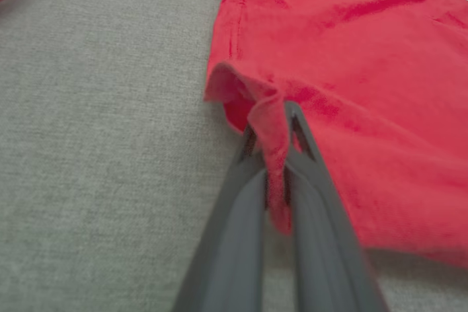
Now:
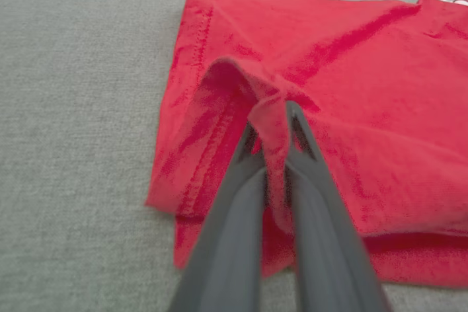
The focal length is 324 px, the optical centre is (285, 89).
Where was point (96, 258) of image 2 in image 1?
[167, 105]
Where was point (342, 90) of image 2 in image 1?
[352, 41]
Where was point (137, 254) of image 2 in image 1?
[195, 108]
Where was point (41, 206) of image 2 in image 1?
[127, 71]
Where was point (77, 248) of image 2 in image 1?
[153, 98]
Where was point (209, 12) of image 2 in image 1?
out of view
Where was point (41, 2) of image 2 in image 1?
out of view
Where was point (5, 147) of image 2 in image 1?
[98, 33]
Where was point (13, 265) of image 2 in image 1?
[109, 100]
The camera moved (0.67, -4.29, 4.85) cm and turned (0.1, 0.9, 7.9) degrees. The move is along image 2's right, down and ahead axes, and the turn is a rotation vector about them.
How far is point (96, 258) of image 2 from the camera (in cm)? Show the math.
Match in image 1: (167, 105)
Lens distortion: too large to triangulate
Depth by eye ≈ 11.1 cm
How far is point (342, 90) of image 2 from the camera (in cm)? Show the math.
Match in image 1: (352, 41)
Lens distortion: small
Corrected for the turn = (352, 41) rotated by (-0.1, -0.9, -7.9) degrees = (340, 33)
Shift in y = 33 − 90 = -57 px
Pixels from centre = 33 − 89 = -56 px
Depth = (focal length × move down − pixels from centre × move ahead) / shift = (324 × (-4.29) − (-56) × 4.85) / (-57) = (-1389.96 − (-271.6)) / (-57) = -1118.36 / (-57) = 19.6 cm
